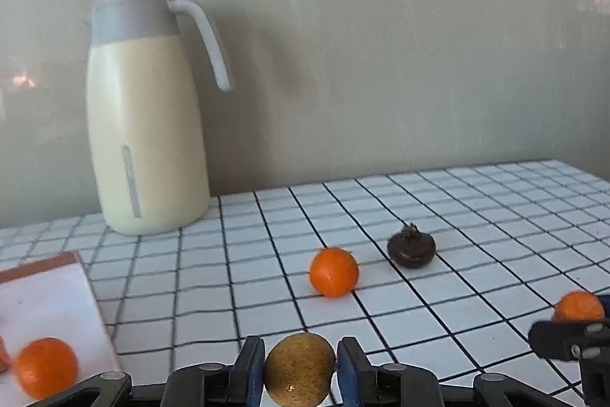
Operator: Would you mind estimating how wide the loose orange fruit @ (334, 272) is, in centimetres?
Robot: Approximately 4 cm.
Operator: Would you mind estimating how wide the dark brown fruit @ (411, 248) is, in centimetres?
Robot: Approximately 4 cm.
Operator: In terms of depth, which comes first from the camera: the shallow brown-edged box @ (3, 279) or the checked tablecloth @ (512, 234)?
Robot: The shallow brown-edged box.
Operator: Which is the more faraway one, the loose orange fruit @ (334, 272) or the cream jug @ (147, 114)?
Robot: Looks like the cream jug.
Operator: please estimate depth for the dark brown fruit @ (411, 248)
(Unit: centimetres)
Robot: Estimated at 38 cm.
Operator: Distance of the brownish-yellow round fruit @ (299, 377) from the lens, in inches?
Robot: Around 5 in.
